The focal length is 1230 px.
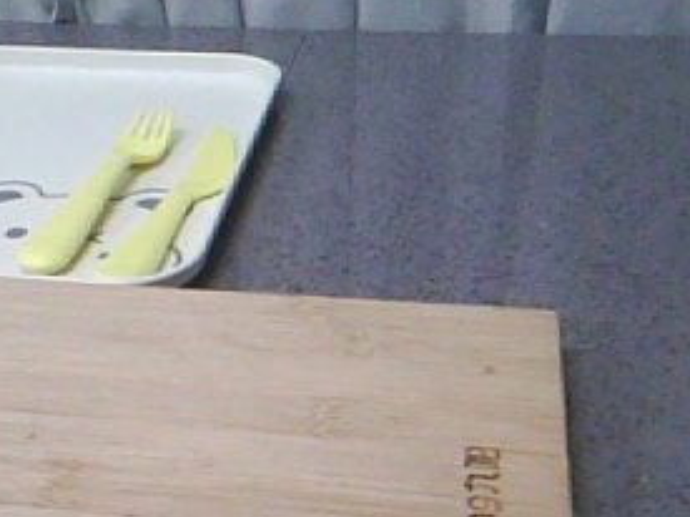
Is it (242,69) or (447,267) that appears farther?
(242,69)

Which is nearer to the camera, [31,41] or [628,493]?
[628,493]

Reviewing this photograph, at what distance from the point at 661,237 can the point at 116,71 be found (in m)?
0.32

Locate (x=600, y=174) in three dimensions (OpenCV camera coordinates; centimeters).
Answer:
(11.5, -3.7, 58.3)

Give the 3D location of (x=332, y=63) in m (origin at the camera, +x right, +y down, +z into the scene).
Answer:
(-0.008, -0.110, 0.715)

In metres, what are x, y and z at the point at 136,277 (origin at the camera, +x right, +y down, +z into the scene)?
(-0.079, 0.007, 0.466)

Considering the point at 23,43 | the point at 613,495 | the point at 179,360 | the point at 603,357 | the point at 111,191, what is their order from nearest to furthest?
the point at 613,495 < the point at 179,360 < the point at 603,357 < the point at 111,191 < the point at 23,43

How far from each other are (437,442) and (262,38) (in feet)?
1.45

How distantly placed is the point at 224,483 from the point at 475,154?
0.29 meters

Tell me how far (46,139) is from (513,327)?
0.28m

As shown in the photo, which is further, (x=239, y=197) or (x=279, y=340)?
(x=239, y=197)

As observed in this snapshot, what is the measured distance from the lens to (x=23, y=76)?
68.3 cm

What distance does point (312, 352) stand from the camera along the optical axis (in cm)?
40.9

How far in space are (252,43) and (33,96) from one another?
0.15 meters

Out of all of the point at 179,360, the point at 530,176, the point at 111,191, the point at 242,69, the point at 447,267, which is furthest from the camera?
the point at 242,69

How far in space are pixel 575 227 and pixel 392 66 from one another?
21.3 cm

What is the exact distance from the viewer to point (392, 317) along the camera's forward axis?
16.89 inches

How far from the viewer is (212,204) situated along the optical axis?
53.2 cm

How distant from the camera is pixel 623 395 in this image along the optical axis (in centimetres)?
42.2

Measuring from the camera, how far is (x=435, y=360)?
40.5 cm

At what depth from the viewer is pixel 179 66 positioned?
0.68 m

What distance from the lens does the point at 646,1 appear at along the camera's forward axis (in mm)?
751

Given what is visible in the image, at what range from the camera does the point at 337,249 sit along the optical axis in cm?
51.3
